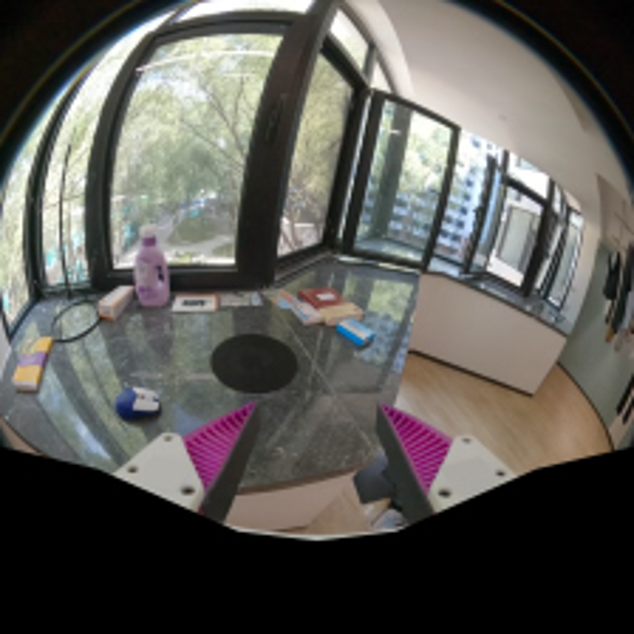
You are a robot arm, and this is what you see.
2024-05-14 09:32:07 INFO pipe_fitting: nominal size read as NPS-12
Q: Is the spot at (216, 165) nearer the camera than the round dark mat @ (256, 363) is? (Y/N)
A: N
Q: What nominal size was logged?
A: The logged nominal size was NPS-12.
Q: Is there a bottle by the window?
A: Yes, there is one.
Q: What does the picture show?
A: A fisheye view of a gripper over a dark, shiny counter by large windows, with a bottle, small boxes and a round black mat on it.
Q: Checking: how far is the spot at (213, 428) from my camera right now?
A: The distance between the lens and the spot at (213, 428) is 11.1 cm.
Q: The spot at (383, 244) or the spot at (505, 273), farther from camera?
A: Comparing the spot at (505, 273) and the spot at (383, 244), the more distant object is the spot at (505, 273).
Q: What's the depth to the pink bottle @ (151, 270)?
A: Relative to the camera, the pink bottle @ (151, 270) sits at a depth of 64.4 cm.
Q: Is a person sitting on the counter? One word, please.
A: No
